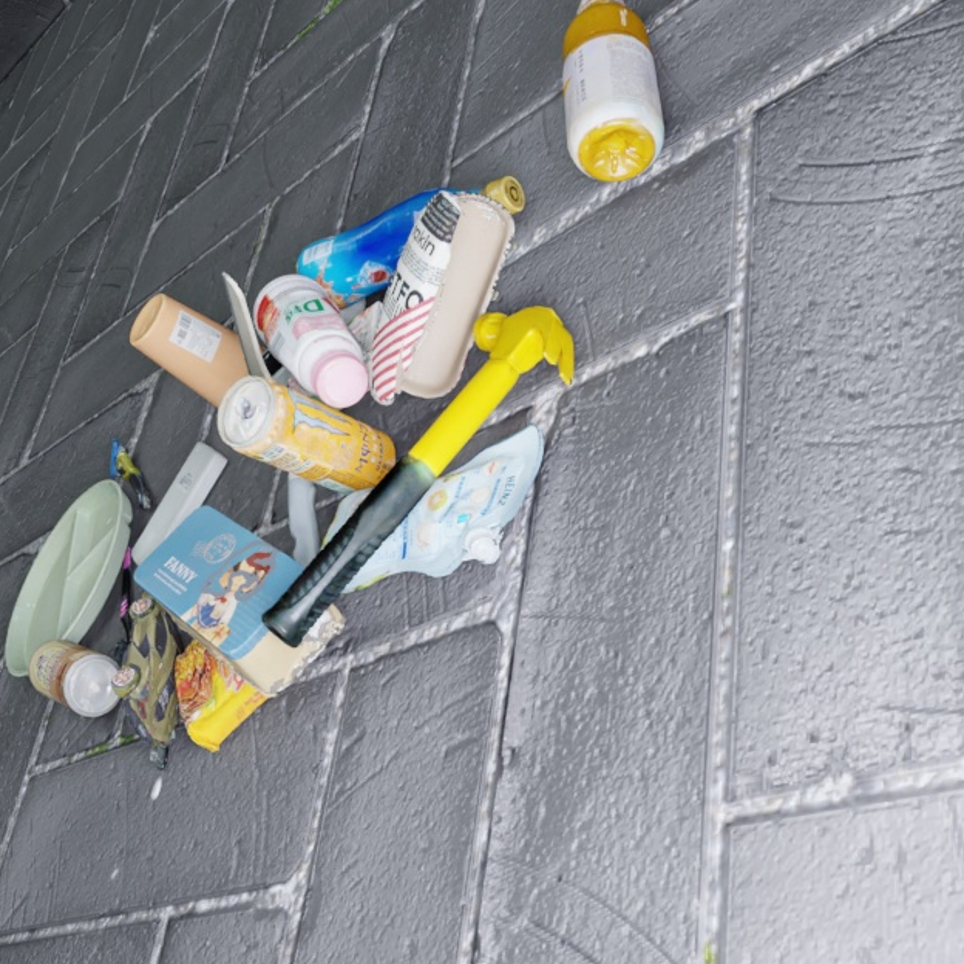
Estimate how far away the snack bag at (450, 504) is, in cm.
99.5
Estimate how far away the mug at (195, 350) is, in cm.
140.3
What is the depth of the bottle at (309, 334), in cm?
112.8
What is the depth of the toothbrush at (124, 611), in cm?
138.8
